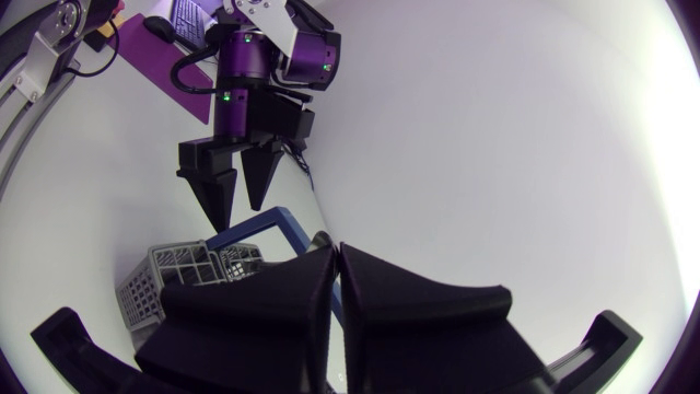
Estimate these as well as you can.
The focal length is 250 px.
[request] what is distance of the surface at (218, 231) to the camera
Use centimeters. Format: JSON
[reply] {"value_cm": 22.8}
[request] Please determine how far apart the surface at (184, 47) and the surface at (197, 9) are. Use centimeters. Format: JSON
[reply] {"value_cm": 40.9}
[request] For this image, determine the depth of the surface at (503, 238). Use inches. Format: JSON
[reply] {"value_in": 24.7}
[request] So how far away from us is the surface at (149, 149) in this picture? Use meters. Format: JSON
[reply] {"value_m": 0.316}
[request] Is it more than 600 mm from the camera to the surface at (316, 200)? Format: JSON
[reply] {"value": true}
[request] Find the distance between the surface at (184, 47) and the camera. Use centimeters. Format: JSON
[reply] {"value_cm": 57.1}
